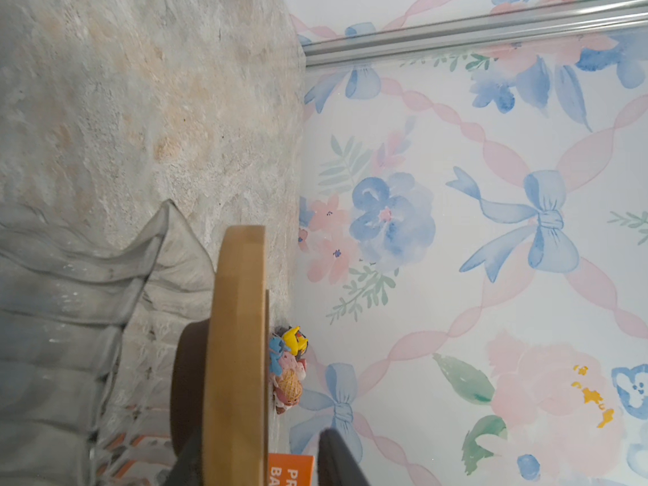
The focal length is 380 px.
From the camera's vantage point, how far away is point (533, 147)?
2.093 ft

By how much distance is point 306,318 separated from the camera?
2.178 ft

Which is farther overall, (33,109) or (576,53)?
(576,53)

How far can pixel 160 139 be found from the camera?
0.817ft

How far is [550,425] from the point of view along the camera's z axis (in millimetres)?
588

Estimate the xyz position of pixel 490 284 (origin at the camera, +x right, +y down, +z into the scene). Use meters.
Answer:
(0.244, 0.056, 0.623)

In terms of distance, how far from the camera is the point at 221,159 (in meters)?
0.344

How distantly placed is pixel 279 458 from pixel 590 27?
0.720 meters

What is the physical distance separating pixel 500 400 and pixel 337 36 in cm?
60.0

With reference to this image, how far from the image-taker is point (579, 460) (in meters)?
0.578

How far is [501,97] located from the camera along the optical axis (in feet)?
2.146

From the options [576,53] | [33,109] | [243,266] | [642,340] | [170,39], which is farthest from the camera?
[576,53]

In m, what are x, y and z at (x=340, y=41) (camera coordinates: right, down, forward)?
(0.024, -0.334, 0.677)

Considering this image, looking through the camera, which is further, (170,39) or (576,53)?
(576,53)

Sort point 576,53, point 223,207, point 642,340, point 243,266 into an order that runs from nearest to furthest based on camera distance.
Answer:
point 243,266
point 223,207
point 642,340
point 576,53

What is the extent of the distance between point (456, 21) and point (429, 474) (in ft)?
2.162

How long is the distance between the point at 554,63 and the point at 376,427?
23.53 inches

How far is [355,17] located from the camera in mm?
629

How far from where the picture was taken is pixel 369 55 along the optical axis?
681mm

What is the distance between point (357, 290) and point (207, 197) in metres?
0.386

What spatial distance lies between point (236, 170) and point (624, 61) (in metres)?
0.612

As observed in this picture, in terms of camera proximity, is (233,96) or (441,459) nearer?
(233,96)

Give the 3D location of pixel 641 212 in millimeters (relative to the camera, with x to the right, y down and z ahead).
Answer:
(435, -42, 605)
